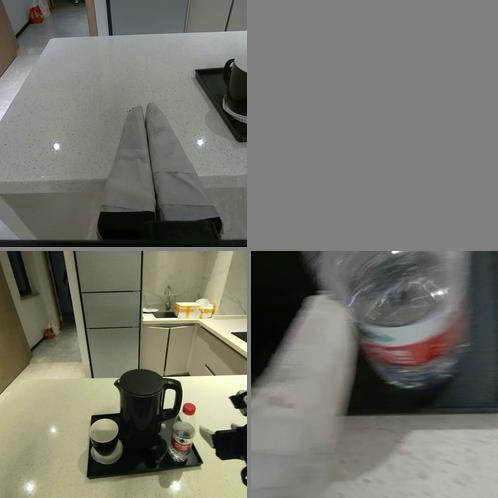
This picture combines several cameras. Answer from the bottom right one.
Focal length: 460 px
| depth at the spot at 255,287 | 13.2 inches |
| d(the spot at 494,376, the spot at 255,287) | 6.9 inches |
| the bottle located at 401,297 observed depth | 7.3 inches |
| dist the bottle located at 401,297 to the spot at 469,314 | 5.7 inches |
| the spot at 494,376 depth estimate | 11.9 inches |
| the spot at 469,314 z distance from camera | 12.5 inches |
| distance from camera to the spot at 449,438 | 11.8 inches |
